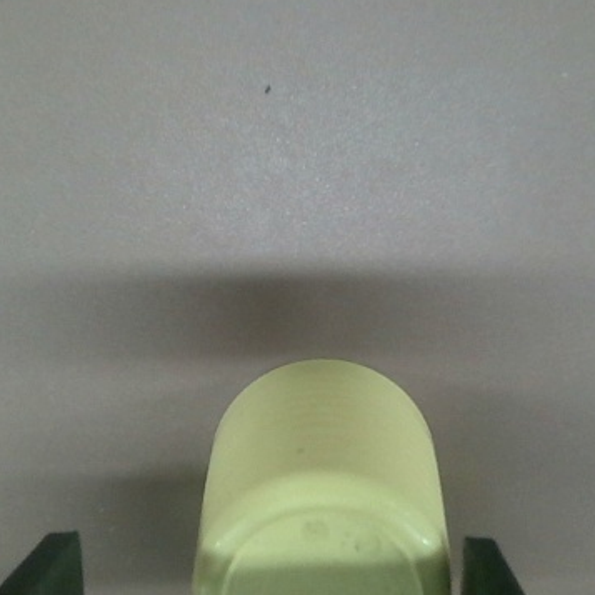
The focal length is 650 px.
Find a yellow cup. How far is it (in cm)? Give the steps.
Position in the image: (322, 565)
Edge pixels: (200, 536), (445, 536)
Apparent size = 445 - 200 = 245 px
True size ≈ 5.3 cm
Distance = focal length * true size / apparent size = 650 * 5.3 / 245 = 14.1 cm
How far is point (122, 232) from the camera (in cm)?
20.9
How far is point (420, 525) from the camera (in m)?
0.136
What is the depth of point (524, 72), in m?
0.203
